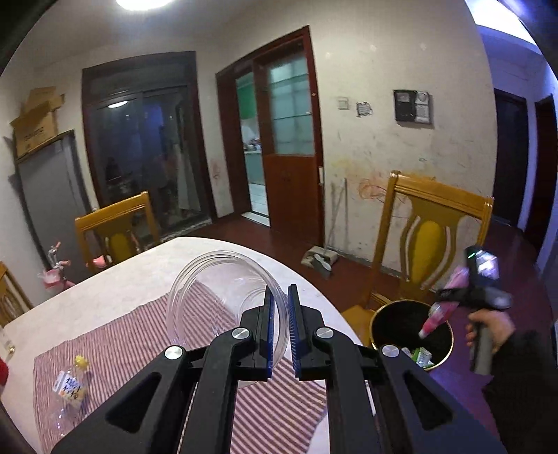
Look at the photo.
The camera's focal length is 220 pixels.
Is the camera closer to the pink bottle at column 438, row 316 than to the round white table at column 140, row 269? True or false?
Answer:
true
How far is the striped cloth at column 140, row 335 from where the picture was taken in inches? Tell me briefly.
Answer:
Looks like 14.1 inches.
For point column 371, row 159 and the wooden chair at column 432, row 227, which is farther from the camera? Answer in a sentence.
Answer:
That's point column 371, row 159.
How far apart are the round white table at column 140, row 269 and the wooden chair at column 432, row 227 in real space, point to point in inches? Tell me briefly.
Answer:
Estimated: 38.7 inches.
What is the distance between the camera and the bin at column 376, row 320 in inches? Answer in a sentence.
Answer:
It's roughly 19.9 inches from the lens.
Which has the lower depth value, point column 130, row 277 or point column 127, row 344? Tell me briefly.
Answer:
Point column 127, row 344, by the look of it.
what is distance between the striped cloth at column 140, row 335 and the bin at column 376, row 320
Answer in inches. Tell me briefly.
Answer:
Roughly 22.9 inches.
